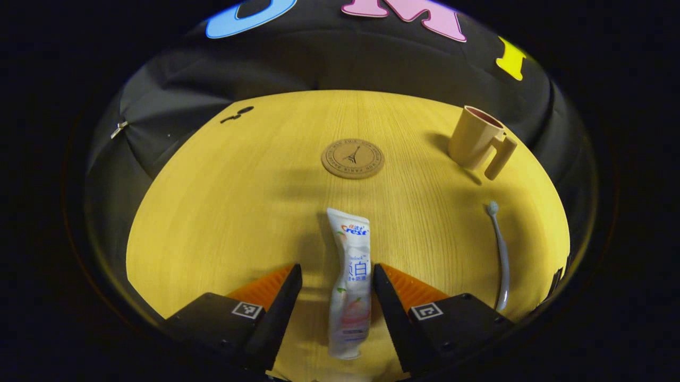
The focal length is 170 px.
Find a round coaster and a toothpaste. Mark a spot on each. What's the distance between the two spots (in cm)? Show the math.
Round coaster: pixel (353, 158), depth ~ 24.1 cm
Toothpaste: pixel (350, 295), depth ~ 11.2 cm
Difference across the image ~ 15.1 cm
Depth difference = 24.1 - 11.2 = 12.9 cm
Total distance = sqrt(difference across the image**2 + depth difference**2) = sqrt(15.1**2 + 12.9**2) = 19.9 cm
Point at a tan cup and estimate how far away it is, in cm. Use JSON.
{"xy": [478, 136], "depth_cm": 17.9}
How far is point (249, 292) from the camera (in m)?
0.09
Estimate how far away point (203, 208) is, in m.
0.19
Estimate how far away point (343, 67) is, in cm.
36.4
